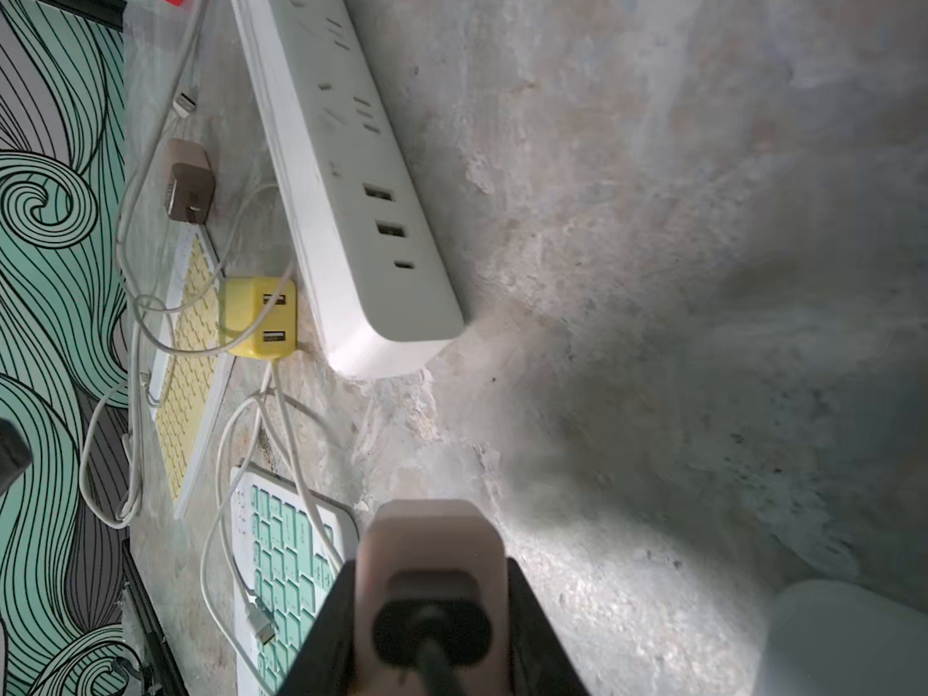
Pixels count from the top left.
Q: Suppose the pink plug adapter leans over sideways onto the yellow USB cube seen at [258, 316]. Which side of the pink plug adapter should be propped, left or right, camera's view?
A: left
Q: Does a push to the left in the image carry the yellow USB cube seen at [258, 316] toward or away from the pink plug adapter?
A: away from
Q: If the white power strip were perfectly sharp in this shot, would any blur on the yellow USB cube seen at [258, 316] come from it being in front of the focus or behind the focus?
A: behind the focus
